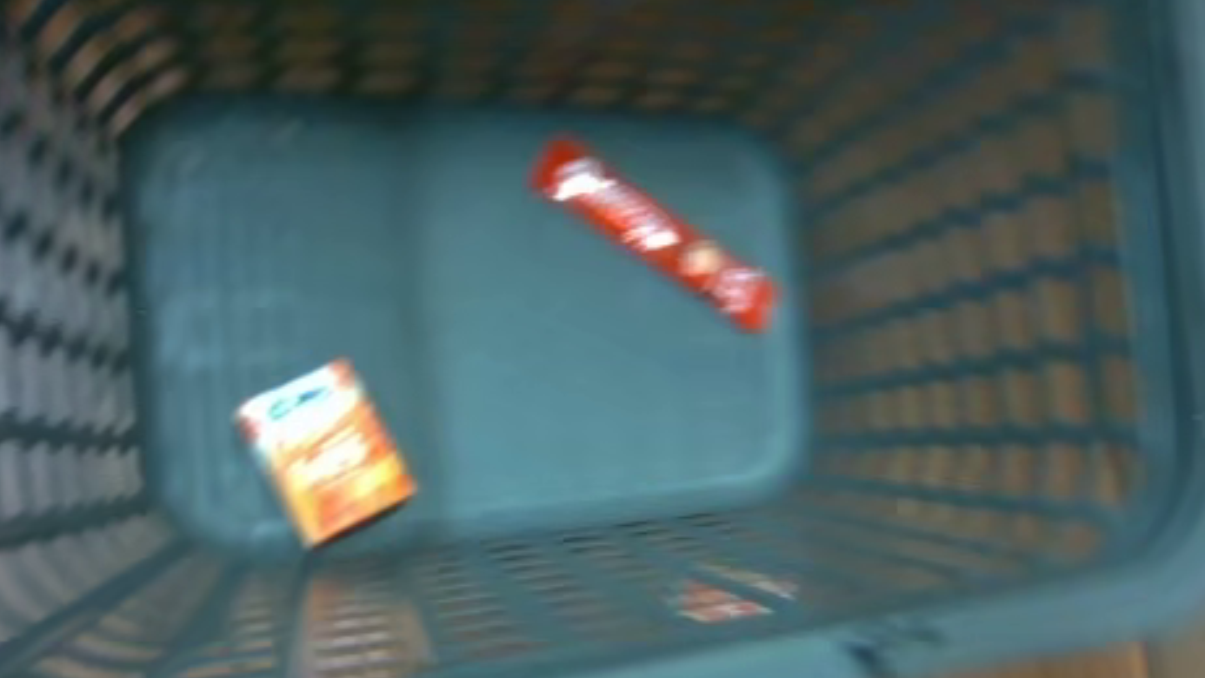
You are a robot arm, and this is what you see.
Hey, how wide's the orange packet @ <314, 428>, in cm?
5.4 cm.

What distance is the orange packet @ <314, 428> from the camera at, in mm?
395 mm.

